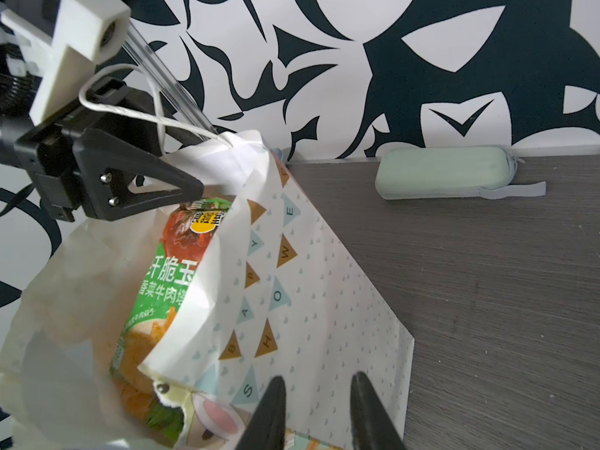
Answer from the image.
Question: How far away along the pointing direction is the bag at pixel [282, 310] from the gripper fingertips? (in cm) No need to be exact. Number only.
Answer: 6

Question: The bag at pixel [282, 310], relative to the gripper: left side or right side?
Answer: left

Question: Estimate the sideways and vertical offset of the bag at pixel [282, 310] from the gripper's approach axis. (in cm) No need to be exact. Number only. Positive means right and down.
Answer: -2, 3

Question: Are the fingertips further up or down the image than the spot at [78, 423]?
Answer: up

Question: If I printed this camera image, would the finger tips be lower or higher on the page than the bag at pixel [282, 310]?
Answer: lower

